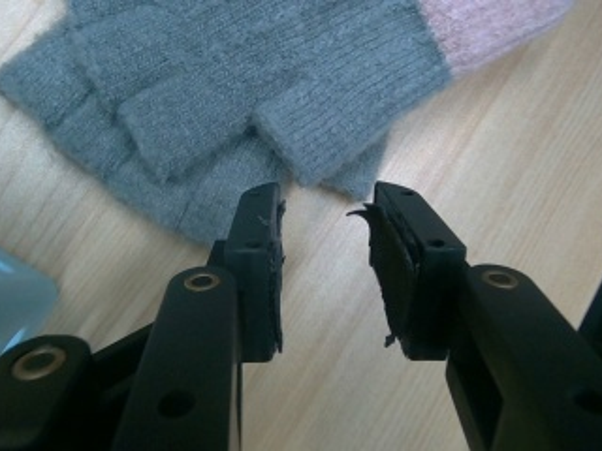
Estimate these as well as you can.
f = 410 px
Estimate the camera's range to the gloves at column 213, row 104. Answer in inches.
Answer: Roughly 5.1 in from the viewpoint.
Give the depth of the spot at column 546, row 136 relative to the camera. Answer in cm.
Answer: The depth is 16.9 cm.
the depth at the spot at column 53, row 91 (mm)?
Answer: I'd estimate 123 mm.
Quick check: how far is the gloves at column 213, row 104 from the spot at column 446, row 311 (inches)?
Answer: That's roughly 3.7 in.
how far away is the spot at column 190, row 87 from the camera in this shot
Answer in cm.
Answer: It's about 12.9 cm away.
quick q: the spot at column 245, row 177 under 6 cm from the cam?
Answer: no
